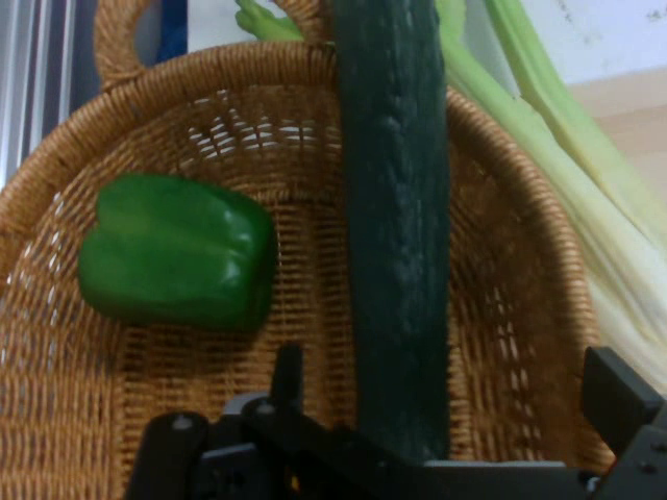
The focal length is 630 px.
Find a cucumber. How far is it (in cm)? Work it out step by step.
Position in the image: (396, 208)
Edge pixels: (348, 232), (449, 226)
Size in the image = sqrt((449 - 348)^2 + (232 - 226)^2) = 101 px
True size ≈ 3.9 cm
Depth = focal length * true size / size in the image = 630 * 3.9 / 101 = 24.3 cm
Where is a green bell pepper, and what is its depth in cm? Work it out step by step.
Position in the image: (178, 251)
Edge pixels: (81, 245), (275, 258)
Size in the image = sqrt((275 - 81)^2 + (258 - 245)^2) = 194 px
True size ≈ 8.4 cm
Depth = focal length * true size / size in the image = 630 * 8.4 / 194 = 27.3 cm
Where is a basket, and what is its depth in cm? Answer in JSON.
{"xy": [521, 314], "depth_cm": 26.4}
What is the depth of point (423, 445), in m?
0.23
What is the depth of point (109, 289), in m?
0.27
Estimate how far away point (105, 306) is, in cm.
27.3
